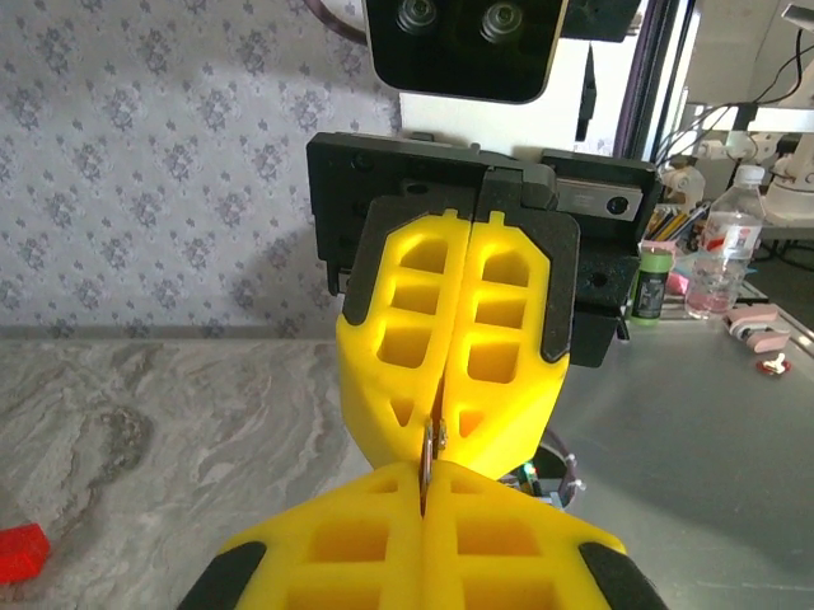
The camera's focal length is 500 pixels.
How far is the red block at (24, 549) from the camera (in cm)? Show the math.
Physical size ≈ 3.9 cm
Opposite edges: (24, 525), (24, 578)
Size in pixels = 578 − 525 = 53 px
Depth = focal length × physical size / size in pixels = 500 × 3.9 / 53 = 36.8 cm
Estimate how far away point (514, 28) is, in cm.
11.2
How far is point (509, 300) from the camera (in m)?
0.112
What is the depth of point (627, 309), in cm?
74.0
